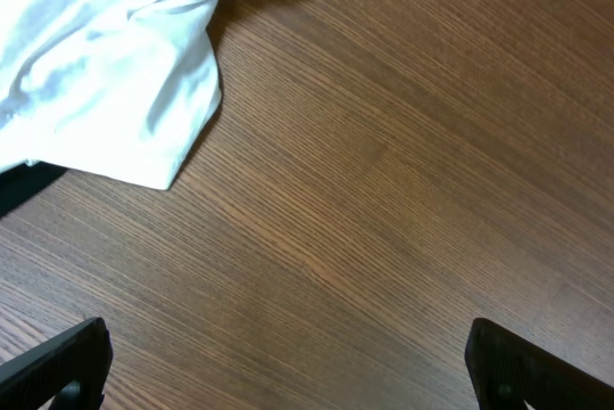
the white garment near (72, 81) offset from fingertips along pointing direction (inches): 5.1
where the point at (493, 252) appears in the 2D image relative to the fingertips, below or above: above
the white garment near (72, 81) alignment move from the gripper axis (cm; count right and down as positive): -11.4, -4.6
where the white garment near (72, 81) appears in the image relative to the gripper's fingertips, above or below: above
